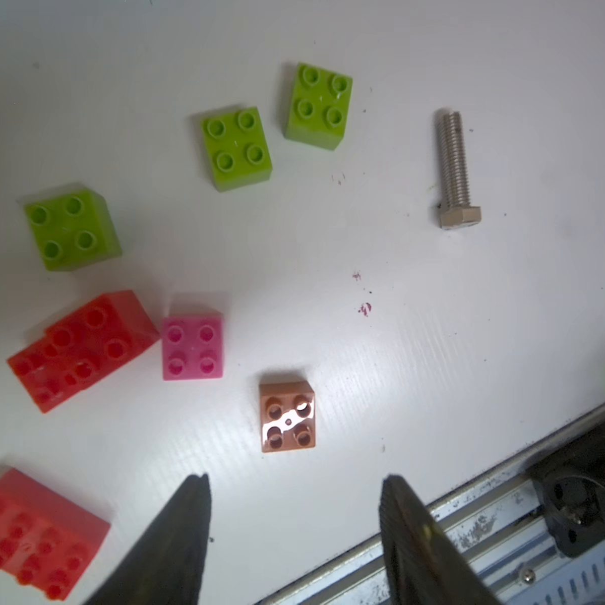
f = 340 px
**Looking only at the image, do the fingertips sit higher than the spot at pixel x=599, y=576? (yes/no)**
Yes.

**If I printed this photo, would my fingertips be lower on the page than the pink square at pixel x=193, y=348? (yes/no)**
Yes.

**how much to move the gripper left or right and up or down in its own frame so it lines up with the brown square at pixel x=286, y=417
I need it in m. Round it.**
Left by 0.01 meters; down by 0.05 meters.

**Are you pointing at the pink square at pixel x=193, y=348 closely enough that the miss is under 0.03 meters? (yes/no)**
No.

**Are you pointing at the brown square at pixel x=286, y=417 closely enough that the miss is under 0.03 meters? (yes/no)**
No.

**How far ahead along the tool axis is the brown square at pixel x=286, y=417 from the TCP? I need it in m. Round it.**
About 0.08 meters.

